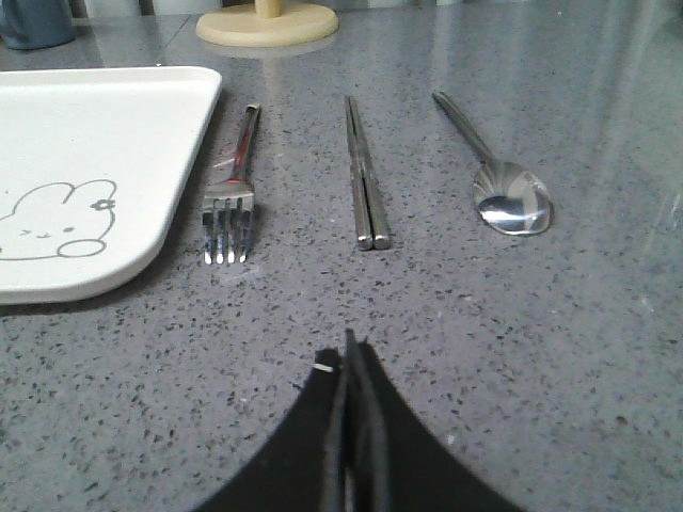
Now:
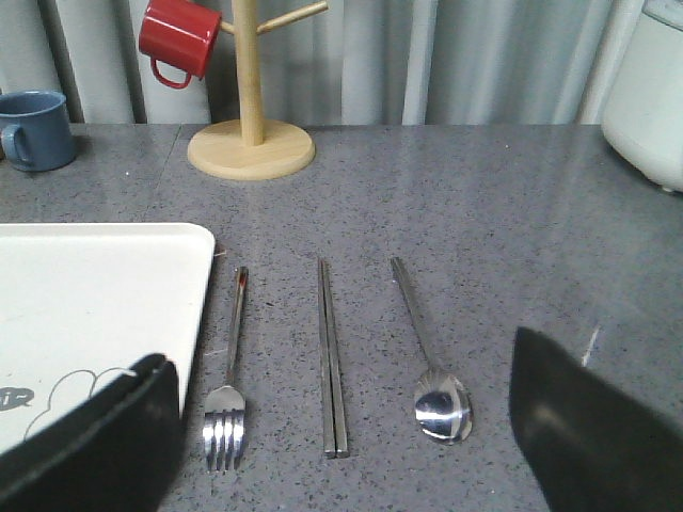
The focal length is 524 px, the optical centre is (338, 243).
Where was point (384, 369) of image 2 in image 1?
[432, 177]
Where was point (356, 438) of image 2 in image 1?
[400, 233]
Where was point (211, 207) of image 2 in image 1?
[220, 65]
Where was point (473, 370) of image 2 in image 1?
[546, 175]
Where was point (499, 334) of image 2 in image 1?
[577, 145]
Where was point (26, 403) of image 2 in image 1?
out of view
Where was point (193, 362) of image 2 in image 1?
[192, 173]
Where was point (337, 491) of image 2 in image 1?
[377, 278]
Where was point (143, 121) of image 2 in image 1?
[150, 13]
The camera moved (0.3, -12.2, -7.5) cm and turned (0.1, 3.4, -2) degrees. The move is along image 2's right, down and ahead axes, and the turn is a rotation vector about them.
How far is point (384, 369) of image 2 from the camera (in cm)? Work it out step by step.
Match in image 1: (432, 177)
Lens distortion: small
Without the rotation = (432, 177) rotated by (-0.1, -3.4, 2) degrees = (402, 181)
Shift in y = 181 - 369 = -188 px
Pixels from centre = 181 - 243 = -62 px
Depth = (focal length · move down - pixels from centre · move ahead) / shift = (524 · (-12.2) - (-62) · (-7.5)) / (-188) = (-6392.8 - 465) / (-188) = -6857.8 / (-188) = 36.5 cm
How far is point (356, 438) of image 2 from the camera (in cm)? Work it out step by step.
Match in image 1: (400, 233)
Lens distortion: small
Without the rotation = (400, 233) rotated by (-0.1, -3.4, 2) degrees = (369, 236)
Shift in y = 236 - 438 = -202 px
Pixels from centre = 236 - 243 = -7 px
Depth = (focal length · move down - pixels from centre · move ahead) / shift = (524 · (-12.2) - (-7) · (-7.5)) / (-202) = (-6392.8 - 52.5) / (-202) = -6445.3 / (-202) = 31.9 cm
